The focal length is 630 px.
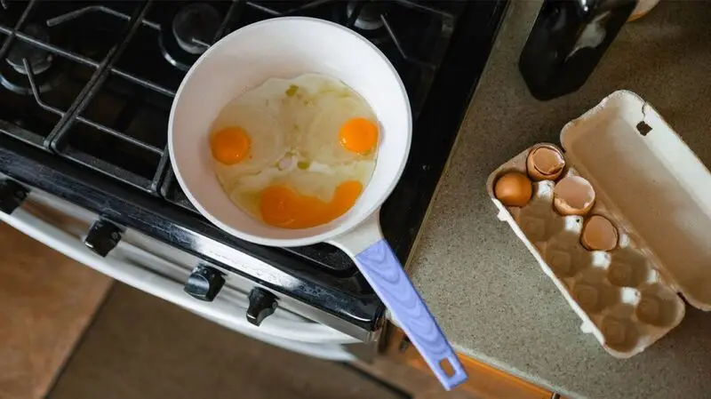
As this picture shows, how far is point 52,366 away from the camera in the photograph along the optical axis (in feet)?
4.67

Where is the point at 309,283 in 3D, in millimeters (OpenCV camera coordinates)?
(-47, 86, 645)

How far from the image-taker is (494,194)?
0.64 metres

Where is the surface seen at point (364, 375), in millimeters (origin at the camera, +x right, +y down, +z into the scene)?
(21, 389, 1385)

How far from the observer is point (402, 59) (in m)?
0.73

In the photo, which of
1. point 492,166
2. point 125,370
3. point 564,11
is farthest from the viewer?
point 125,370

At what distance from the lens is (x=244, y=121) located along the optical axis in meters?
0.71

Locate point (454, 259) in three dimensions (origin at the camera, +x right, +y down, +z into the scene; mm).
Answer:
(105, 63, 661)

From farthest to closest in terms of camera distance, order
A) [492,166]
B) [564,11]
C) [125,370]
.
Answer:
[125,370]
[492,166]
[564,11]

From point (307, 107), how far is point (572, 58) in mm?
288

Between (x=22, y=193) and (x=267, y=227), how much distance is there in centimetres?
32

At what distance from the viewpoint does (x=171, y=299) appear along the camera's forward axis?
2.90 feet

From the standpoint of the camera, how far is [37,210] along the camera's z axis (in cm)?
86

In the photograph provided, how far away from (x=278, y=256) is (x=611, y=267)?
1.13 feet

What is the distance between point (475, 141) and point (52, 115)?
501 mm

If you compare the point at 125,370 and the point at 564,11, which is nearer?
the point at 564,11

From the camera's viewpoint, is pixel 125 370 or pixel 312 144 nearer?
pixel 312 144

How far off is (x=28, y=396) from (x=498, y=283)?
1.21 m

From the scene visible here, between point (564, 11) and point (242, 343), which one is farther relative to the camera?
point (242, 343)

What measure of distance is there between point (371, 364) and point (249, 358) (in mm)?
281

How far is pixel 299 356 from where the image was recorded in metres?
1.42

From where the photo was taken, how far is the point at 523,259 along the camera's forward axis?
0.66 metres

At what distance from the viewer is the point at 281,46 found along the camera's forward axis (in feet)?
2.26
